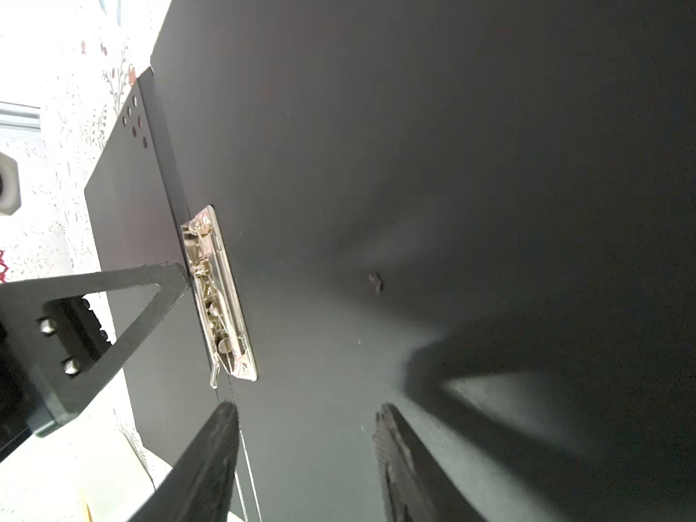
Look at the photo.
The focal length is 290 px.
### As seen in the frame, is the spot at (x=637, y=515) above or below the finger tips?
below

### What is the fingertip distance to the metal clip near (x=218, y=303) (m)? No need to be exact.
0.10m

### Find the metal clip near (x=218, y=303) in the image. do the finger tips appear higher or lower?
lower

